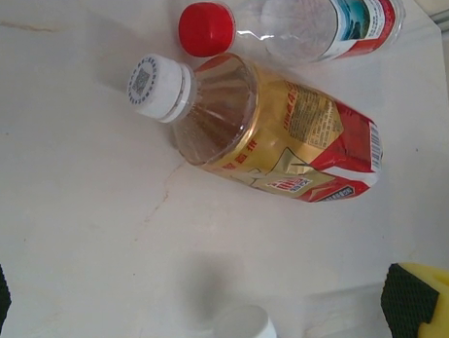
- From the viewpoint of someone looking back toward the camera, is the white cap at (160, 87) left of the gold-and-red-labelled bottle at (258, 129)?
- no
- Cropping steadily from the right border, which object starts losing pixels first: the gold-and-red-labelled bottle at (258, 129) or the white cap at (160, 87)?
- the gold-and-red-labelled bottle
